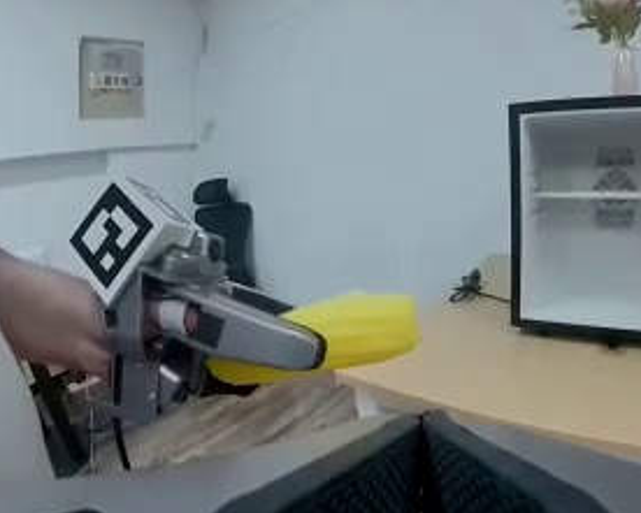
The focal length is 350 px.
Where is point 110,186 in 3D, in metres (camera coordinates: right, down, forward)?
(-0.141, -0.044, 0.229)

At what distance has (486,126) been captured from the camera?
1.211m

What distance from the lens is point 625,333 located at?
0.483m

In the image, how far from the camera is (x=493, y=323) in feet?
2.352

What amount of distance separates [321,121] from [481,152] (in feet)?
2.925

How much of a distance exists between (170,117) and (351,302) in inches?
104.66

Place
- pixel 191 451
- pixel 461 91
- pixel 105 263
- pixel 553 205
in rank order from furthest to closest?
pixel 191 451 → pixel 461 91 → pixel 553 205 → pixel 105 263

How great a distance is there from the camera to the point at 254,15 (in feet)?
6.712

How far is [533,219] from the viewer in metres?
0.579

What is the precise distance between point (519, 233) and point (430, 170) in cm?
89.8

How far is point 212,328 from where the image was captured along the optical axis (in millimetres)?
220

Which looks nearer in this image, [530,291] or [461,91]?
[530,291]

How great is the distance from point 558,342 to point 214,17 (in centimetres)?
288.9

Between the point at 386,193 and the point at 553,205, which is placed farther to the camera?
the point at 386,193

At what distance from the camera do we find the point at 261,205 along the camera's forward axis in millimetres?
2278

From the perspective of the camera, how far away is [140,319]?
21.4 cm

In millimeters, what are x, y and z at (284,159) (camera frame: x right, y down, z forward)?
(-221, -559, 2047)

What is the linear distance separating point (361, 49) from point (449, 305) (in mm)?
1330

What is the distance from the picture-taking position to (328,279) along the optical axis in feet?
6.563

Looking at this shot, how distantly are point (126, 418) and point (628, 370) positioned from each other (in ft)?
2.238

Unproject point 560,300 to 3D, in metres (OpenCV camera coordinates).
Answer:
(0.508, 0.102, 0.635)

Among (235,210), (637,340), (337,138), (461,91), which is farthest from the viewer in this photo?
(235,210)

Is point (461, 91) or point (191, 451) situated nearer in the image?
point (461, 91)
